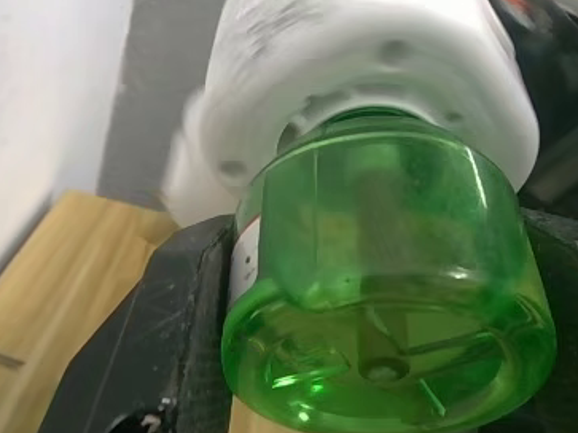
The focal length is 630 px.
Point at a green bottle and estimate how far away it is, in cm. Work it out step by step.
Position in the image: (389, 320)
Opposite edges: (232, 270), (540, 280)
Apparent size = √((540 - 232)² + (280 - 270)²) = 308 px
True size ≈ 3.7 cm
Distance from the camera = focal length × true size / apparent size = 630 × 3.7 / 308 = 7.6 cm
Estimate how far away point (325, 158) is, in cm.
8.0
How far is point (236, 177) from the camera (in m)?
0.107
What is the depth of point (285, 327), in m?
0.072
